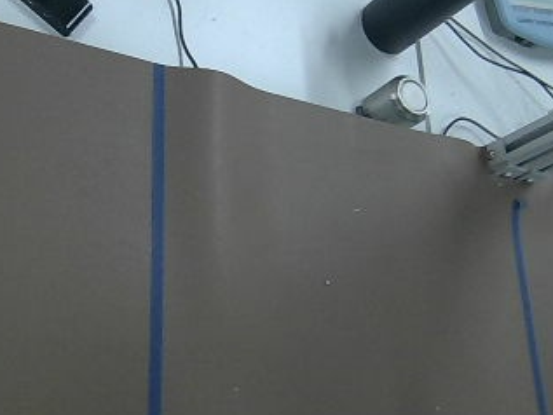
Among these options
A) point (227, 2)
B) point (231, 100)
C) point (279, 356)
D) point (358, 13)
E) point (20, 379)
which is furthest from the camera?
point (358, 13)

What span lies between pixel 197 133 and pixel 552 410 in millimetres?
423

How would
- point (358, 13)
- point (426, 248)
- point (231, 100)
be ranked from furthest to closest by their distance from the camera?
point (358, 13)
point (426, 248)
point (231, 100)

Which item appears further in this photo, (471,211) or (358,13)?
(358,13)

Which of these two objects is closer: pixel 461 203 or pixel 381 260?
pixel 381 260

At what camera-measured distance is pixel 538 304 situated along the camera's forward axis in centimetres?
82.4

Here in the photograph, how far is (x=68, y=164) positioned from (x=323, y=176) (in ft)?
0.778

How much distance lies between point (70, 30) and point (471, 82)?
1.750ft

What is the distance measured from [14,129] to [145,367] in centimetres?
19.6

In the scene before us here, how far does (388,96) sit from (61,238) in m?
0.462

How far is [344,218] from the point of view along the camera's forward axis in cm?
72.0

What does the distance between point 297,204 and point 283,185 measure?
20 mm

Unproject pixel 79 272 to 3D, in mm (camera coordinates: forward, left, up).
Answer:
(564, 140, -47)

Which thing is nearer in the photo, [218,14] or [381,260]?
[381,260]

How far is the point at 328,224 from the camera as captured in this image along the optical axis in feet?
2.322

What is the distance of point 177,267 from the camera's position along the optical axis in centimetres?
61.1

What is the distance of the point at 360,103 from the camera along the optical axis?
933 mm

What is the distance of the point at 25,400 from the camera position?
513 millimetres

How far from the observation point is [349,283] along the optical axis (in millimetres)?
700

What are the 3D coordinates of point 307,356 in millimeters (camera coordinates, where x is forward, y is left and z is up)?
(651, -24, -119)

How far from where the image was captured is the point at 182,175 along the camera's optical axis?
0.640 metres

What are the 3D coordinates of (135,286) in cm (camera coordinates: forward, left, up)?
(58.5, 10.3, -5.8)

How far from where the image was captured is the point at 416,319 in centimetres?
72.8
